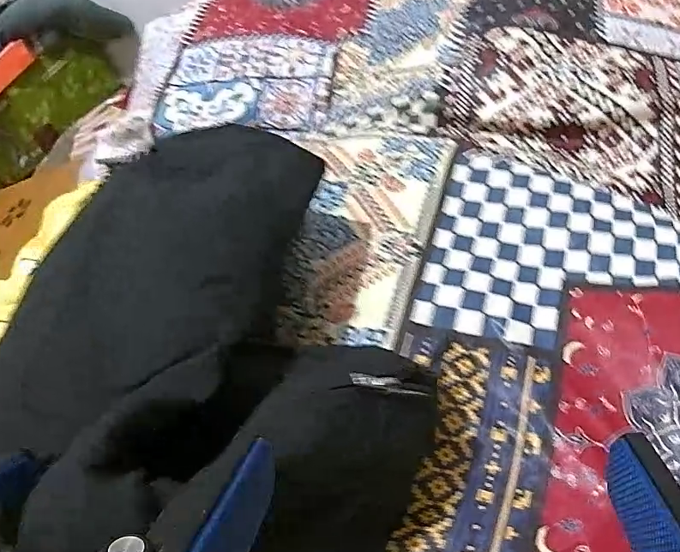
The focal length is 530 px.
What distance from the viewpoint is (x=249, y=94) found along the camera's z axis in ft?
1.961

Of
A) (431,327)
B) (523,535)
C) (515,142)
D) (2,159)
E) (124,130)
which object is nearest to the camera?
(523,535)

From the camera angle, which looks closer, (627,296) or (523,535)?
(523,535)

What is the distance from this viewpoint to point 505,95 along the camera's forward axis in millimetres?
436

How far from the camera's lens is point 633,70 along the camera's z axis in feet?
1.318

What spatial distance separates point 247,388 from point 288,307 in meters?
0.107

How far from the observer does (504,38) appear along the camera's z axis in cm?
44.7

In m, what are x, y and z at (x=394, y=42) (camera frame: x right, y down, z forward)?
(0.053, -0.268, 0.558)

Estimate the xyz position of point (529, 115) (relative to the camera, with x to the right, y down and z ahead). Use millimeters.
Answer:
(160, -143, 420)

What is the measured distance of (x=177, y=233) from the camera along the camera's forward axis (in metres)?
0.269

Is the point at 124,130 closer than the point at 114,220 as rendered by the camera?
No

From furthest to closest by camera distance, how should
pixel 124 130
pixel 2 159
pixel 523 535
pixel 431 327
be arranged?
pixel 2 159, pixel 124 130, pixel 431 327, pixel 523 535

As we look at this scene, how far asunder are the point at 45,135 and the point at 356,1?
0.984 metres

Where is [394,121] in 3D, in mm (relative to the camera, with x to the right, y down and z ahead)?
(48, -144, 472)

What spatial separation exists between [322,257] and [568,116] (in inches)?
9.77

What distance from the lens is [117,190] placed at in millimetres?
298

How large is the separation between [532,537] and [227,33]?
66.2cm

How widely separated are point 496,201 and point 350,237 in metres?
0.104

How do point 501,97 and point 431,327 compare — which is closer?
point 431,327

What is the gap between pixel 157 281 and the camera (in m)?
0.256

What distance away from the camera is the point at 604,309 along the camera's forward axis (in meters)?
0.282

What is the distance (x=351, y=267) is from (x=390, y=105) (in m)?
0.222

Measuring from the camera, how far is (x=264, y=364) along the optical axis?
239mm
